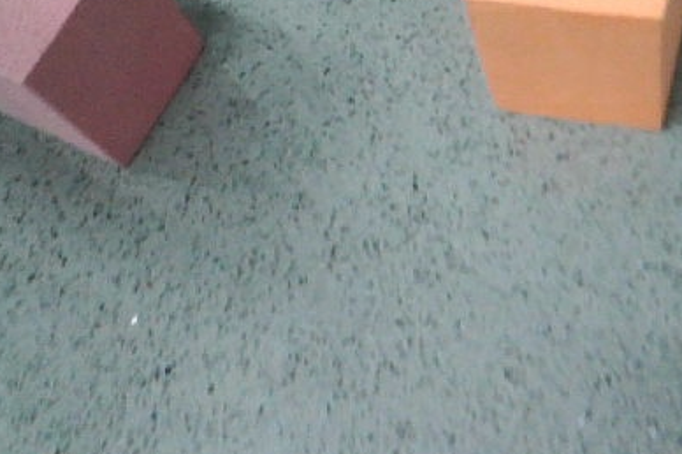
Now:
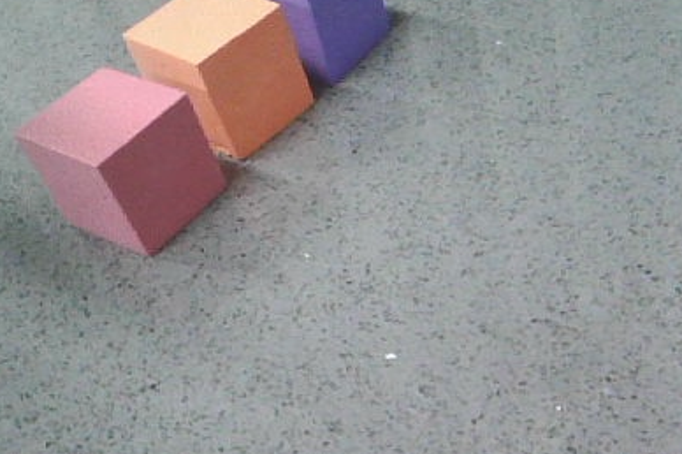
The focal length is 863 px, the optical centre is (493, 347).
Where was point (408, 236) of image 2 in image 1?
[464, 129]
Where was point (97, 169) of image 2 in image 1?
[25, 88]
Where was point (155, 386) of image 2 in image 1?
[169, 374]
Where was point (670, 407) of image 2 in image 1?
out of view
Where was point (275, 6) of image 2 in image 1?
out of view
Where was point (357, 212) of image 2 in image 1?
[389, 87]
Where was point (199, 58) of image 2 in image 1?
out of view
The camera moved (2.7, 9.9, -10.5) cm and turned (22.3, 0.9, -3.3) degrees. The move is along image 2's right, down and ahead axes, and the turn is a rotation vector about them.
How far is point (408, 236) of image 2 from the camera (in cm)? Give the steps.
Match in image 1: (464, 129)
Lens distortion: small
Corrected for the turn = (464, 129) rotated by (-22.3, -0.9, 3.3) degrees = (454, 468)
Parallax in y = 468 − 236 = 232 px
Pixels from centre = 468 − 347 = 121 px
Depth = (focal length × move down − pixels from centre × move ahead) ÷ parallax = (863 × 9.9 − 121 × (-10.5)) ÷ 232 = (8543.7 − (-1270.5)) ÷ 232 = 9814.2 ÷ 232 = 42.3 cm
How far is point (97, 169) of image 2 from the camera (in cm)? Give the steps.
Match in image 1: (25, 88)
Lens distortion: small
Corrected for the turn = (25, 88) rotated by (-22.3, -0.9, 3.3) degrees = (34, 405)
Parallax in y = 405 − 169 = 236 px
Pixels from centre = 405 − 347 = 58 px
Depth = (focal length × move down − pixels from centre × move ahead) ÷ parallax = (863 × 9.9 − 58 × (-10.5)) ÷ 236 = (8543.7 − (-609)) ÷ 236 = 9152.7 ÷ 236 = 38.8 cm
